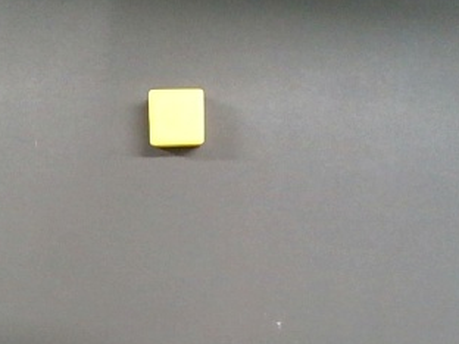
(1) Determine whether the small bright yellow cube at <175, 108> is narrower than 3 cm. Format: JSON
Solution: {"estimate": false}
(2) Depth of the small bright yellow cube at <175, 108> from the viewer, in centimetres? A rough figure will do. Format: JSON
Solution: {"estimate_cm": 52}
